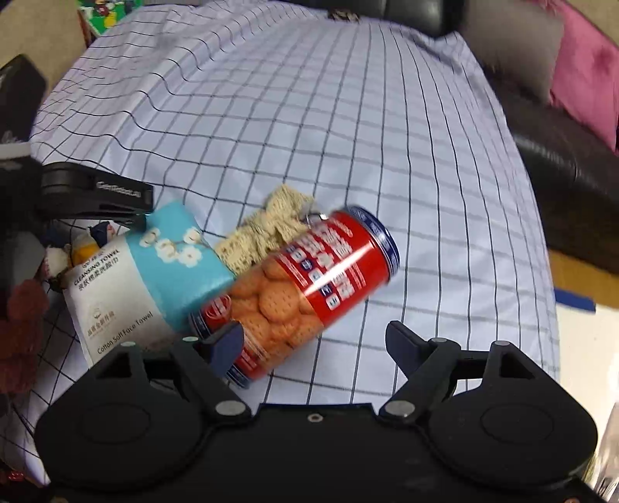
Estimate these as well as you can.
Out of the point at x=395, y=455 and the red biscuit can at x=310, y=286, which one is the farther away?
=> the red biscuit can at x=310, y=286
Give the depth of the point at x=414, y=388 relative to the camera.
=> 2.5 inches
